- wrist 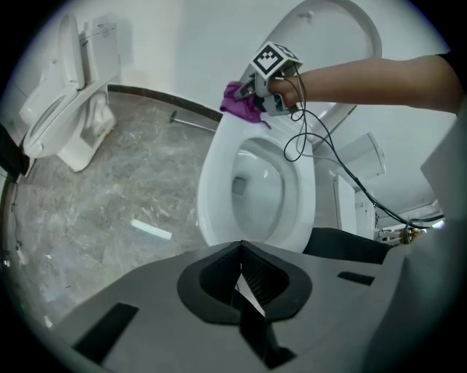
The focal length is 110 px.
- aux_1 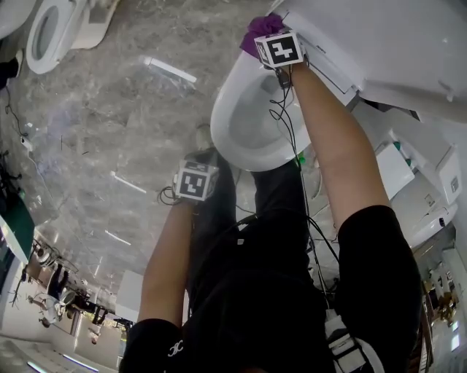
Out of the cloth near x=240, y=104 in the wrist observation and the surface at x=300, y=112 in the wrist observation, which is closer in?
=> The cloth near x=240, y=104 in the wrist observation.
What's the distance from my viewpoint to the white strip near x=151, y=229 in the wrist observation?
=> ~19.5 in.
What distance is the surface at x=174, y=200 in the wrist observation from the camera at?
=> ~23.2 in.
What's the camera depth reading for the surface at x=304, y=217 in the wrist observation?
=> ~11.9 in.
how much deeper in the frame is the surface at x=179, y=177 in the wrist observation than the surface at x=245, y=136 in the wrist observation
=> ~13.5 in.
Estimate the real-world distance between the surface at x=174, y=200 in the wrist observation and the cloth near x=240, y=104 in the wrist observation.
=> ~22.9 in.
